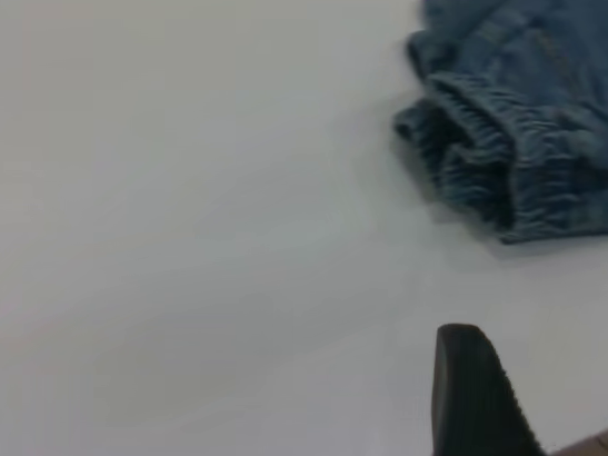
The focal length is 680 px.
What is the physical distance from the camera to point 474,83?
44.0 centimetres

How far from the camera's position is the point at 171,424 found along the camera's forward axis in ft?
1.352

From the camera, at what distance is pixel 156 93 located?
516mm

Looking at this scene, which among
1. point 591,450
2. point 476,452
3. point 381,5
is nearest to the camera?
point 476,452

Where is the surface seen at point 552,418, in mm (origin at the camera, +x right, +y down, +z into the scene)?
(148, 114, 407)

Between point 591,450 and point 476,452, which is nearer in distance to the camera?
point 476,452

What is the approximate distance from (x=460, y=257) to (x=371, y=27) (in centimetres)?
21.0

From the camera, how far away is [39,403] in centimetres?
41.9

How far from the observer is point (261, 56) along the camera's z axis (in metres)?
0.531

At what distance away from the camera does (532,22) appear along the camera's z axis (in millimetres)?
499

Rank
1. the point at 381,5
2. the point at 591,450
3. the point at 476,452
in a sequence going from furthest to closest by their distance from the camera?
the point at 381,5, the point at 591,450, the point at 476,452

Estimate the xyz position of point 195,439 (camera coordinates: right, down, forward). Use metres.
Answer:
(-0.064, 0.126, 0.408)

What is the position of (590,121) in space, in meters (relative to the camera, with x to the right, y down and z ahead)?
(0.181, -0.067, 0.431)

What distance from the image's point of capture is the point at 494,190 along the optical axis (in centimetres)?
43.8

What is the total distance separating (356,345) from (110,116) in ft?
0.815

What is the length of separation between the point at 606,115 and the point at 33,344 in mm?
395

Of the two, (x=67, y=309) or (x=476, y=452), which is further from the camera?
(x=67, y=309)

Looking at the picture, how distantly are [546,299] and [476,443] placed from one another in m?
0.378

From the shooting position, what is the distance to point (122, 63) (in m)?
0.528

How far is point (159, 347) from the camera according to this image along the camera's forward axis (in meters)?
0.432

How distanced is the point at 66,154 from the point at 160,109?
7.5cm

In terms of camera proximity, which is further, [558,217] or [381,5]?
[381,5]

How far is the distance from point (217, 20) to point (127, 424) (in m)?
0.317
